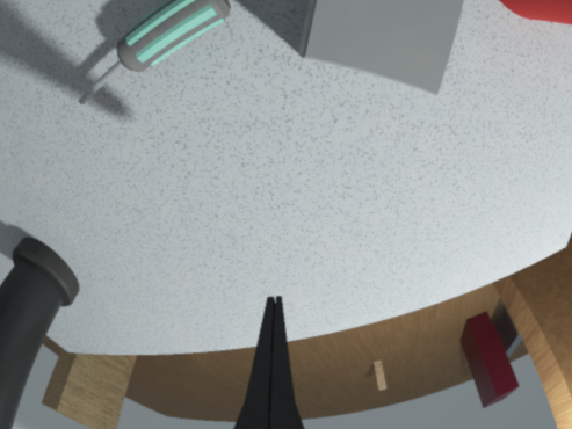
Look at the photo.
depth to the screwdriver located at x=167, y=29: 8.8 cm
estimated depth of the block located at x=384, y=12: 6.4 cm
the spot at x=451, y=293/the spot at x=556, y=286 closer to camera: the spot at x=451, y=293
